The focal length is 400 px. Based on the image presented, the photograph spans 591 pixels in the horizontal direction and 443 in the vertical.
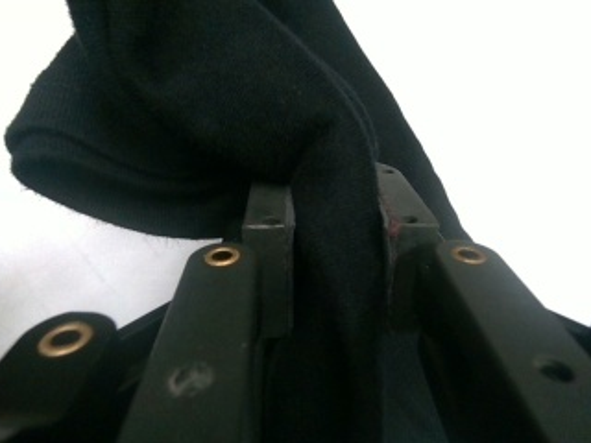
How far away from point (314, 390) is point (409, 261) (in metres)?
0.037

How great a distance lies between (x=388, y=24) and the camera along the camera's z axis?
304 millimetres

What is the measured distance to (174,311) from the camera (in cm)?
6.3

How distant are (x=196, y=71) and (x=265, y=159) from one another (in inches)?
1.05

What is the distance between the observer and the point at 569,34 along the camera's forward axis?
1.070 feet

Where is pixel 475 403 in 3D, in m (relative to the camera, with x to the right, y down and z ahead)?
(0.027, 0.028, 0.060)

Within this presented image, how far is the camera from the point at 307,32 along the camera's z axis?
0.428 ft

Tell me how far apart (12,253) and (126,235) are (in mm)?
58

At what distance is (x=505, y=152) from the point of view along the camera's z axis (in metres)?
0.276

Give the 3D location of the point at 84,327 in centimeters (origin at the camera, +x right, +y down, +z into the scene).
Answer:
(-3.3, 1.7, 6.3)

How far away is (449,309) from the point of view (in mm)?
69

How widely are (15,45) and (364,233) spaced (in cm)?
27.9

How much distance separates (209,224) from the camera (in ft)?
0.400

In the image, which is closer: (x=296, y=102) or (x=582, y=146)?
(x=296, y=102)

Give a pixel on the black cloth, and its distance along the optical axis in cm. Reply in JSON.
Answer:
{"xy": [217, 102], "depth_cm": 9.7}

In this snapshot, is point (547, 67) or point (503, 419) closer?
point (503, 419)

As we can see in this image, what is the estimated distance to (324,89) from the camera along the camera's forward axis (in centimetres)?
9.7

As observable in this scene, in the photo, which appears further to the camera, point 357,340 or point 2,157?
point 2,157
